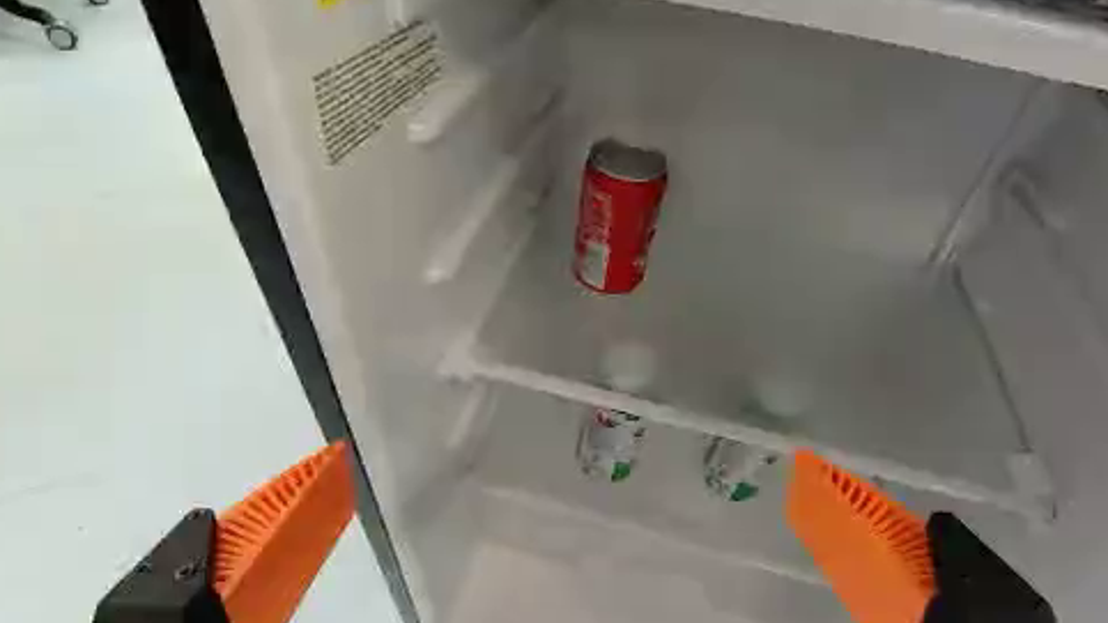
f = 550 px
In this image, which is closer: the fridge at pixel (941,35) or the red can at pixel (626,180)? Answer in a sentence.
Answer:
Depth-wise, of the fridge at pixel (941,35) and the red can at pixel (626,180), the nearer is the fridge.
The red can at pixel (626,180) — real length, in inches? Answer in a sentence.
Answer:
End to end, the red can at pixel (626,180) spans about 4.2 in.
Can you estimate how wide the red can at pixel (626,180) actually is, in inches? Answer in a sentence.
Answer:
Measured across, the red can at pixel (626,180) comes to 2.1 in.
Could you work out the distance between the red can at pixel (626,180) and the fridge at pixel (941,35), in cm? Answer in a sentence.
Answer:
The 3D distance between the red can at pixel (626,180) and the fridge at pixel (941,35) comes to 19.8 cm.
